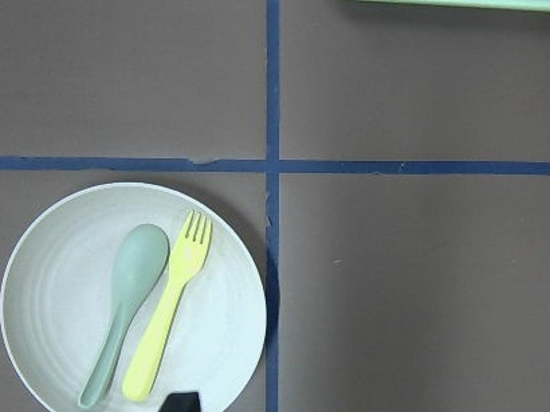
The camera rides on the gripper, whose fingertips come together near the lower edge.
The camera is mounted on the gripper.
required lateral move for the fork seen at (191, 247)	left
the plate seen at (57, 283) left or right of hand	left
camera-to-fork distance (cm)	47.6
the plate seen at (57, 283) camera range (cm)	48.7
